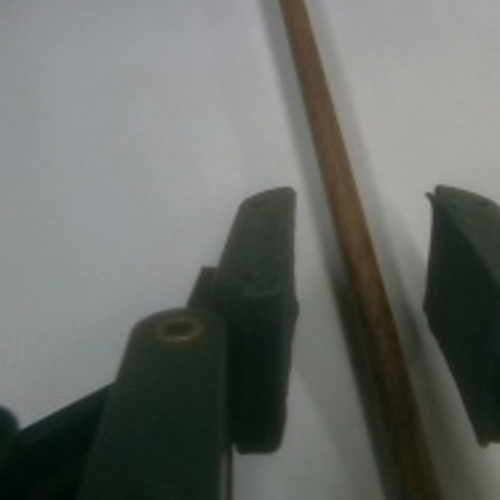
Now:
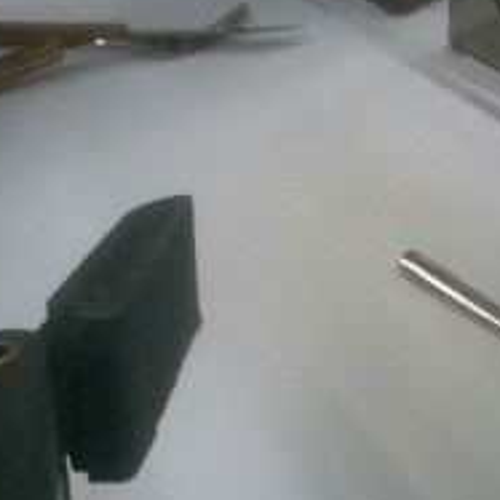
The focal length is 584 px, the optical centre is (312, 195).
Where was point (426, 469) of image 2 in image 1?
out of view
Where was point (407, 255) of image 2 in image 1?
out of view
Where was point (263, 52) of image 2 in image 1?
out of view
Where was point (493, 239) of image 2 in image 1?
out of view
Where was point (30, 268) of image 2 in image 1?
out of view
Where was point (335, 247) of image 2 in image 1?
out of view
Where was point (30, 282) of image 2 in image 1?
out of view
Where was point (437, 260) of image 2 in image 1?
out of view
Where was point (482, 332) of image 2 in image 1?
out of view
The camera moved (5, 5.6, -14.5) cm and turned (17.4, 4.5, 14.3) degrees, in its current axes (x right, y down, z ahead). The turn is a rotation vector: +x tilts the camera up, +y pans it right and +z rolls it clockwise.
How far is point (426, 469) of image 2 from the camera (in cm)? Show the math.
Match in image 1: out of view, so can't triangulate
Estimated depth ≈ 15.6 cm
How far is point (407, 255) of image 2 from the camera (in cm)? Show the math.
Match in image 1: out of view, so can't triangulate
Estimated depth ≈ 20.7 cm
